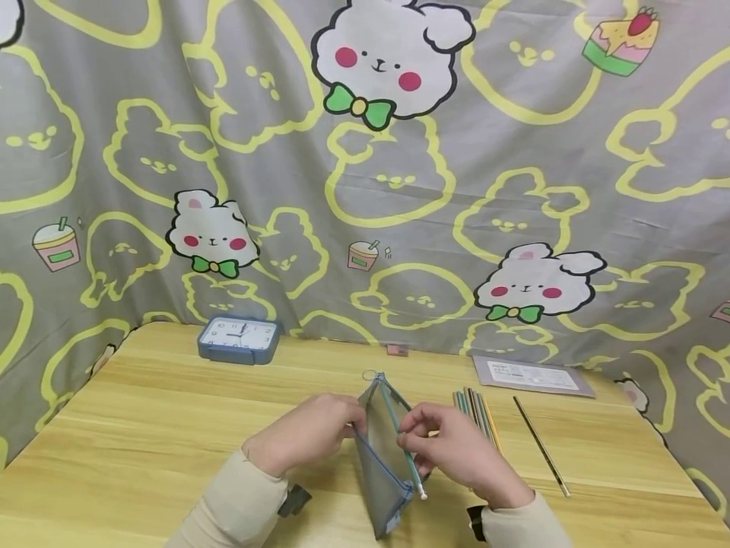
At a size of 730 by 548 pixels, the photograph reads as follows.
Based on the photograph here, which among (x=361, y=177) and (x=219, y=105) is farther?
(x=361, y=177)

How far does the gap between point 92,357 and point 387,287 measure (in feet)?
1.777

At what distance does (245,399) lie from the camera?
599 mm

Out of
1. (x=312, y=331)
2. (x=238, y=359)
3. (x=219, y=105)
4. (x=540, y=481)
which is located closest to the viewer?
(x=219, y=105)

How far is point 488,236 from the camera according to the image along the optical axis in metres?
0.618

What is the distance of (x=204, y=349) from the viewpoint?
654mm

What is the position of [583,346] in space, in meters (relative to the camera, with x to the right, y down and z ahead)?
(0.426, 0.157, 0.723)

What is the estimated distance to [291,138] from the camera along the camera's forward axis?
52.8cm

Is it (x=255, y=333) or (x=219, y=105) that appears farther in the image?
(x=255, y=333)

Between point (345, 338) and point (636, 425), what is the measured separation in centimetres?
54.2

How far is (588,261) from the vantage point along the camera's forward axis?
62.7cm

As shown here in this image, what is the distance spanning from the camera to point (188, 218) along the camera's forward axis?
1.989 ft

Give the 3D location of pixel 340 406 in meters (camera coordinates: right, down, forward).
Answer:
(-0.031, 0.176, 0.420)

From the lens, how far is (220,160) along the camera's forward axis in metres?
0.526

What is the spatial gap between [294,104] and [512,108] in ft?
0.995

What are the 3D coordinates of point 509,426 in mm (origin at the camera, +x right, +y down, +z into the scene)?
(245, 289, 622)

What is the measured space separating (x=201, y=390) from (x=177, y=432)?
0.086 m

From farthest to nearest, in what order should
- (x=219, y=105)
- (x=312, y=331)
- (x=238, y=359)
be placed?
(x=312, y=331) → (x=238, y=359) → (x=219, y=105)

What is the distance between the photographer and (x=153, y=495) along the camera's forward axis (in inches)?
17.30

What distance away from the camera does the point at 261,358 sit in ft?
2.202

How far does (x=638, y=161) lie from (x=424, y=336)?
1.550ft

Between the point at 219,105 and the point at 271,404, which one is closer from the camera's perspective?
the point at 219,105

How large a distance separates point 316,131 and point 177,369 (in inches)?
20.71
